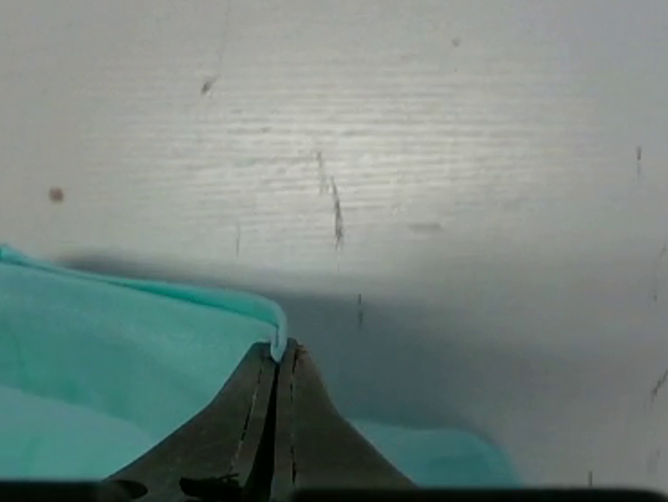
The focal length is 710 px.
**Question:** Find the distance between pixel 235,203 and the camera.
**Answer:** 0.265 meters

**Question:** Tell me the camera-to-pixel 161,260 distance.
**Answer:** 0.270 meters

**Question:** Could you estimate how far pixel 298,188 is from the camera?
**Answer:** 0.261 meters

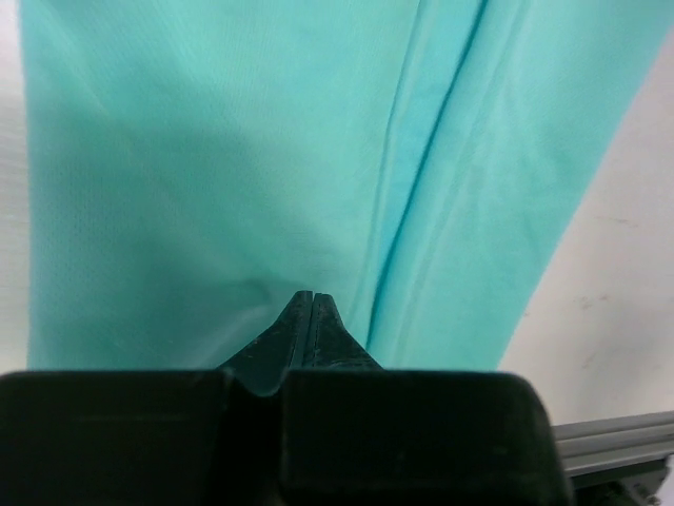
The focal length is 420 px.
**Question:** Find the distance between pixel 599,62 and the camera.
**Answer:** 0.186 meters

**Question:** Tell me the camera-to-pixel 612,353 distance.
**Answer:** 0.298 meters

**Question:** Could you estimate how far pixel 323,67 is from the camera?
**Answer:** 0.143 meters

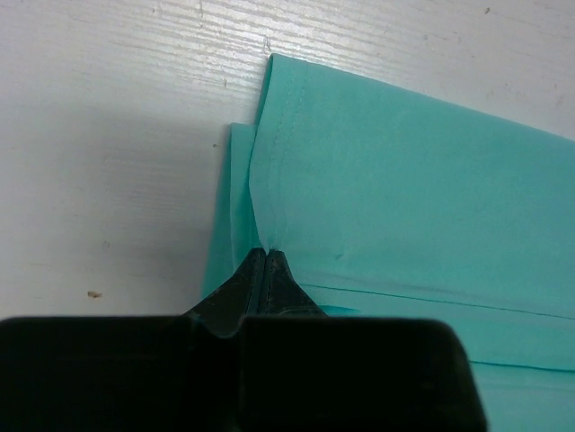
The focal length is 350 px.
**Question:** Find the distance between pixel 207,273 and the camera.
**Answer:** 0.191 meters

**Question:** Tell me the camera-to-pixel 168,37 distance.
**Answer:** 0.155 meters

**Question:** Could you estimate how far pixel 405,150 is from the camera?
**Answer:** 0.187 meters

